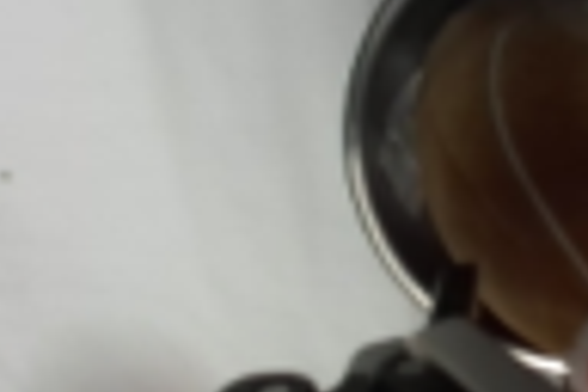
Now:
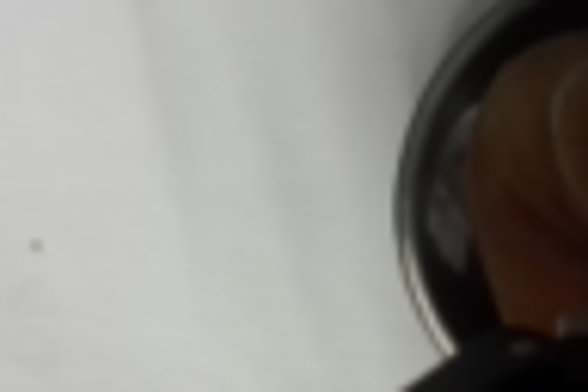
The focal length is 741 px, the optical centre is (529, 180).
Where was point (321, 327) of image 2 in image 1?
[281, 254]
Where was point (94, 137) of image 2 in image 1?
[57, 70]
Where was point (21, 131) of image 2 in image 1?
out of view
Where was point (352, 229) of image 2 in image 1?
[309, 160]
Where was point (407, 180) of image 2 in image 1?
[355, 106]
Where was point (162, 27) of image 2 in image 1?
out of view
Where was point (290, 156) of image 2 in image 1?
[248, 89]
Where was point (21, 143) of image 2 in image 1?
out of view
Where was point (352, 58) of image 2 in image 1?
out of view
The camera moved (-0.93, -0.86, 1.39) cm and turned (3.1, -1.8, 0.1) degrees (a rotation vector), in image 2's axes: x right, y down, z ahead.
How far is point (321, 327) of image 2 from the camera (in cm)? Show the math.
Match in image 1: (281, 254)
Lens distortion: small
Without the rotation = (281, 254) rotated by (-3.1, 1.8, -0.1) degrees = (305, 294)
Parallax in y = 294 - 327 = -33 px
Pixels from centre = 294 - 180 = 114 px
Depth = (focal length × move down - pixels from centre × move ahead) / parallax = (741 × (-0.86) - 114 × 1.39) / (-33) = (-637.26 - 158.46) / (-33) = -795.72 / (-33) = 24.1 cm
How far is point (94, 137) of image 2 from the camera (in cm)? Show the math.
Match in image 1: (57, 70)
Lens distortion: small
Without the rotation = (57, 70) rotated by (-3.1, 1.8, -0.1) degrees = (92, 113)
Parallax in y = 113 - 137 = -24 px
Pixels from centre = 113 - 180 = -67 px
Depth = (focal length × move down - pixels from centre × move ahead) / parallax = (741 × (-0.86) - (-67) × 1.39) / (-24) = (-637.26 - (-93.13)) / (-24) = -544.13 / (-24) = 22.7 cm
